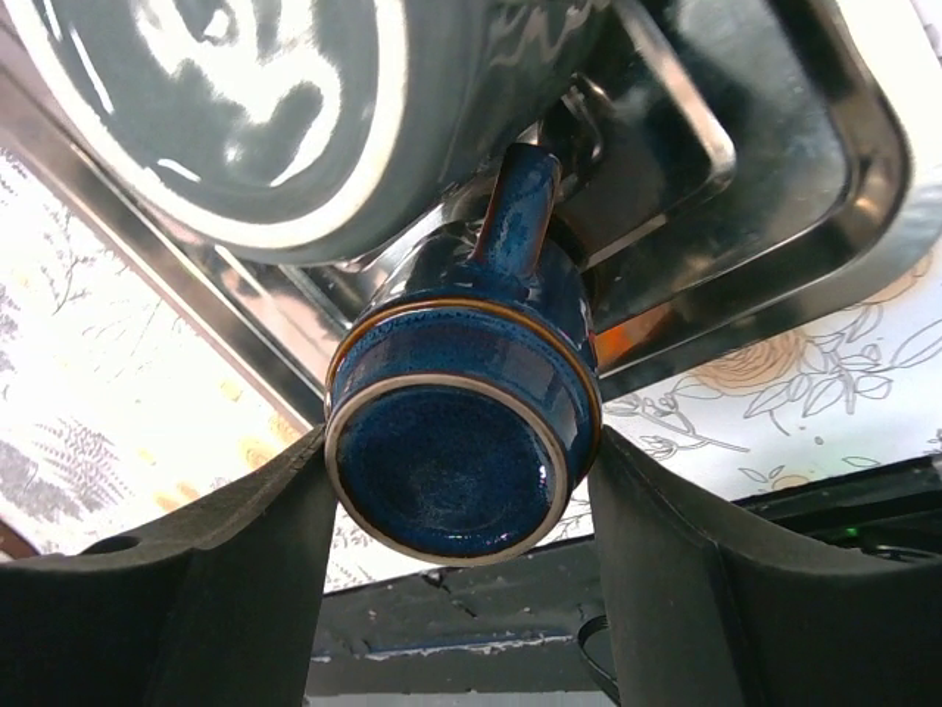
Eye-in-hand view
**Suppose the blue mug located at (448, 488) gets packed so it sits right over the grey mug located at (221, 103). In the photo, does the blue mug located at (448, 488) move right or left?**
left

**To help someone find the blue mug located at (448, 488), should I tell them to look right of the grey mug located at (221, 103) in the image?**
yes

